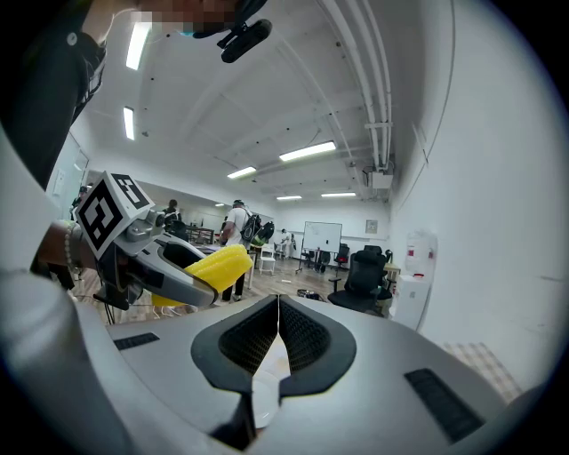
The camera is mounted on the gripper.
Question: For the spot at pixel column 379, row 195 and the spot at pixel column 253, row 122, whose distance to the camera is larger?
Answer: The spot at pixel column 379, row 195

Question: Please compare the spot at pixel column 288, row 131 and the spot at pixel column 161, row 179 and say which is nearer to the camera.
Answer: The spot at pixel column 288, row 131

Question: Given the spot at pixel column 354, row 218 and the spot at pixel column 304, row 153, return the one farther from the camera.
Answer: The spot at pixel column 354, row 218

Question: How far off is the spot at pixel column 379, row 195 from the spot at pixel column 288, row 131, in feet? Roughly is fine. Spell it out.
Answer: Fourteen feet

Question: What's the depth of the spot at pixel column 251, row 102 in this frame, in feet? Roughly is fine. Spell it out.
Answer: Seven feet

